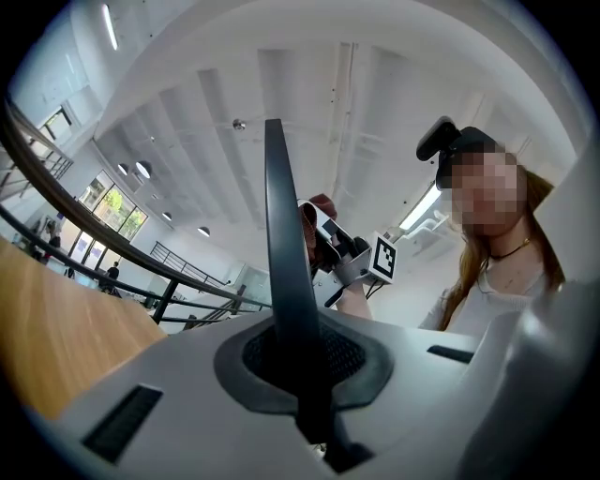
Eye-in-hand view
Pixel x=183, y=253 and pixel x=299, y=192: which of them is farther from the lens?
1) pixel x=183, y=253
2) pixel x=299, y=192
1) pixel x=183, y=253
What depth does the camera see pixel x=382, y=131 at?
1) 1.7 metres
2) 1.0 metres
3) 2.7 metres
1) 1.7 metres
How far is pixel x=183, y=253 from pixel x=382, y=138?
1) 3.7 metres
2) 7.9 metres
2) 7.9 metres
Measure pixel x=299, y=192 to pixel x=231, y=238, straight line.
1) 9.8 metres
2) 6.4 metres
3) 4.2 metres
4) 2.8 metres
3) 4.2 metres
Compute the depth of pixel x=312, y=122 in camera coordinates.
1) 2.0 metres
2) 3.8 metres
1) 2.0 metres
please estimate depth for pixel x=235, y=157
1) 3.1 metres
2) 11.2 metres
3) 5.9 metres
1) 3.1 metres
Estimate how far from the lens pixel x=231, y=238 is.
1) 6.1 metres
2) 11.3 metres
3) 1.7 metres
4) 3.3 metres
1) 6.1 metres
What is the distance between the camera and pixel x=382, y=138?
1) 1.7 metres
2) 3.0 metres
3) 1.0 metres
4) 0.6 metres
1) 1.7 metres
